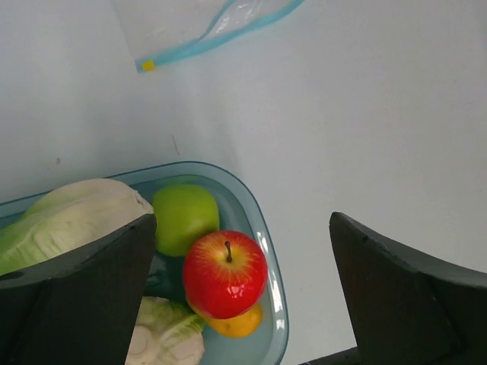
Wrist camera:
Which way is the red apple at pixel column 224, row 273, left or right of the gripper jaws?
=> Left
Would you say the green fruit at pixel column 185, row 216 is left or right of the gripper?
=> Left
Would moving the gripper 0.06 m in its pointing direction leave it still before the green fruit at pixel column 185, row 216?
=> Yes
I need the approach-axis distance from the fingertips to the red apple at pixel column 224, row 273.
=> 1.6 cm
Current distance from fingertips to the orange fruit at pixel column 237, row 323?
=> 19.8 cm
